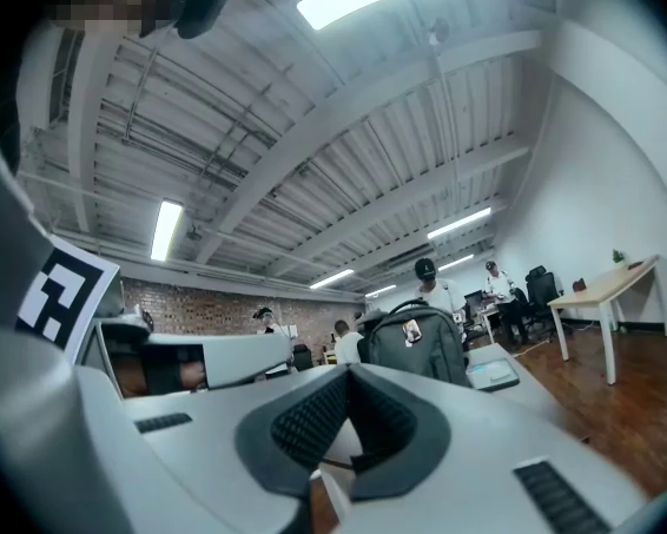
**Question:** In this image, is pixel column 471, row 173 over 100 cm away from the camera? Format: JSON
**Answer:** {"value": true}

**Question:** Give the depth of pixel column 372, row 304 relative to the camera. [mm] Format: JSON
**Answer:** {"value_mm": 5339}

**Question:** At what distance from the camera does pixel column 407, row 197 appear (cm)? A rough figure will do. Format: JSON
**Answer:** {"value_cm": 236}

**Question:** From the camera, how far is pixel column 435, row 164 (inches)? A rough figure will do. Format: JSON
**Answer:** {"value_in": 83}

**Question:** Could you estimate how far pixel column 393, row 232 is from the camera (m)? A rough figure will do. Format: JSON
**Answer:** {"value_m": 3.74}

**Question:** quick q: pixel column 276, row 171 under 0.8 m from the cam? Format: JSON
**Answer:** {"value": false}

